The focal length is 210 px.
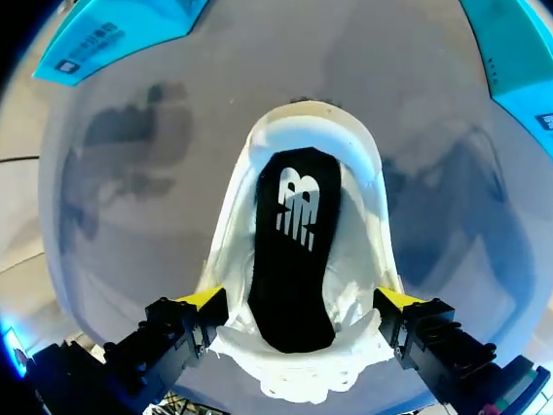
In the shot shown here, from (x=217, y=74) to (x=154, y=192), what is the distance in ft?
0.468

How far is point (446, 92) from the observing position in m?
0.144

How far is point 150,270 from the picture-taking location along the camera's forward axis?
21.7 cm

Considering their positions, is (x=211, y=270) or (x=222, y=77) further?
(x=222, y=77)

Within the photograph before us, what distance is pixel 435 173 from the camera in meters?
0.160

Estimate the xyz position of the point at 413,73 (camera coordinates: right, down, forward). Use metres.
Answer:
(0.140, -0.148, 0.148)

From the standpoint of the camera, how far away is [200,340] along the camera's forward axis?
74 millimetres

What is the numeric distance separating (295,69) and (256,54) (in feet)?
0.154

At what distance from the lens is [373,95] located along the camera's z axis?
0.160 m

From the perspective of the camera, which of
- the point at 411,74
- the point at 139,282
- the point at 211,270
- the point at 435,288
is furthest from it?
the point at 139,282

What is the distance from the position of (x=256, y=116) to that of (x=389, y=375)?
1.284 feet

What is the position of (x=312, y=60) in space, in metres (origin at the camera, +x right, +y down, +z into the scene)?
(0.030, -0.146, 0.163)

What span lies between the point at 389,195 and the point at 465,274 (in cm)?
16.3

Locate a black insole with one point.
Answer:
(292,250)

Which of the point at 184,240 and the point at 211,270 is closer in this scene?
the point at 211,270

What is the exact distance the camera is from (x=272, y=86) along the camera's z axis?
17.2 centimetres

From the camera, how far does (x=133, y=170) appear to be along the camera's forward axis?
0.663 feet

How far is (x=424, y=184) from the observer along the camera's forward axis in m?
0.164
